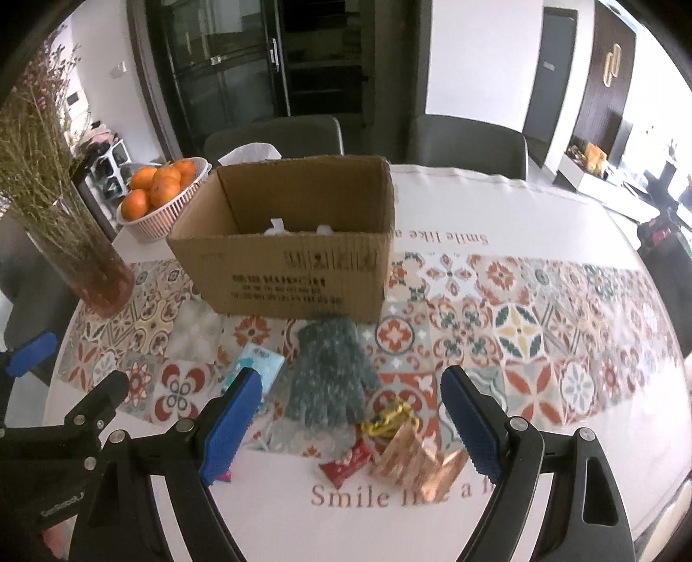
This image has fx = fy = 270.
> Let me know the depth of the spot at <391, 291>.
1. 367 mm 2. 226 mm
1.
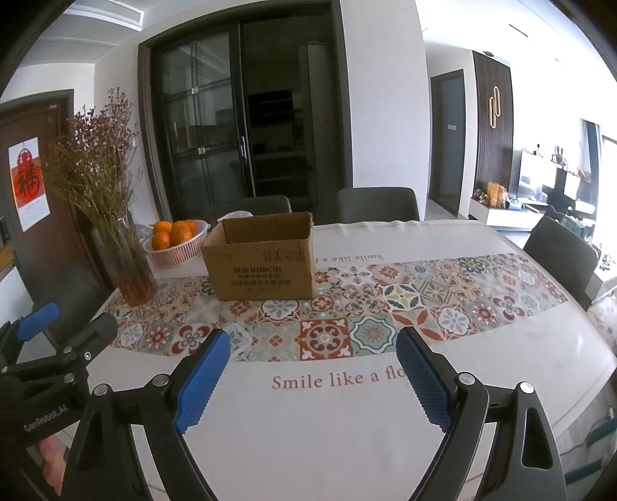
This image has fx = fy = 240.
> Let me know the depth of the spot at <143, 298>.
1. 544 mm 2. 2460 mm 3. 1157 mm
1.
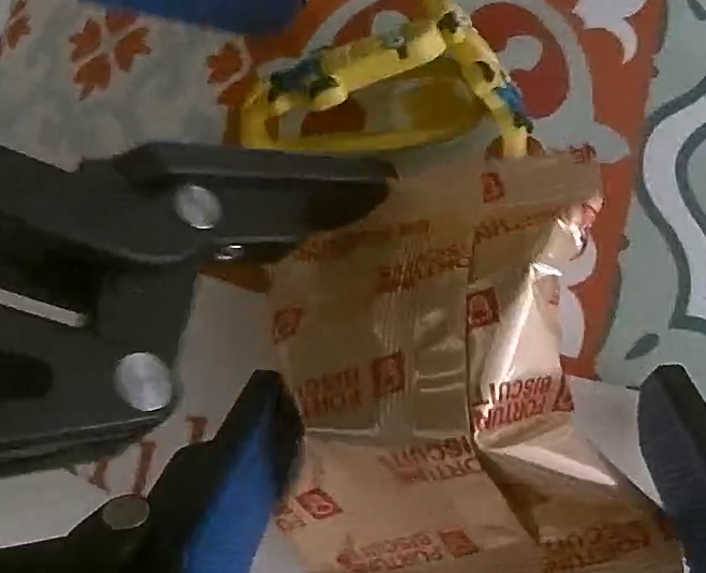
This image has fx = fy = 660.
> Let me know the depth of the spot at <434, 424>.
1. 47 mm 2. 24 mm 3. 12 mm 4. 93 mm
4.
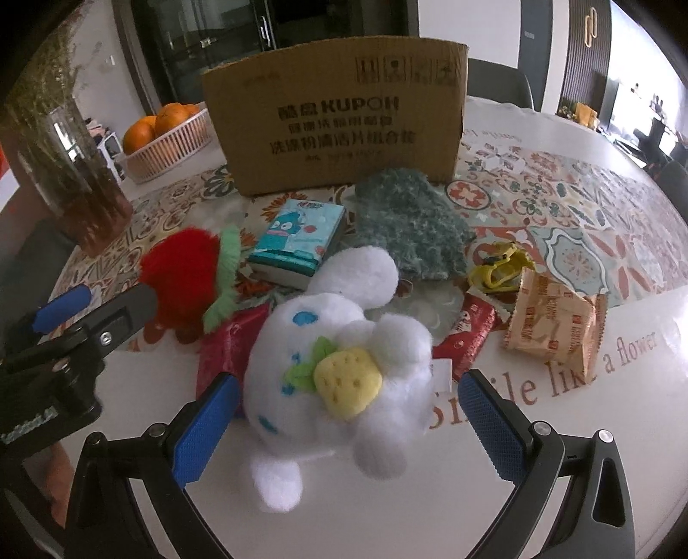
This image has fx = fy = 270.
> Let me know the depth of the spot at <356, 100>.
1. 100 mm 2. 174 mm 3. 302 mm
2.
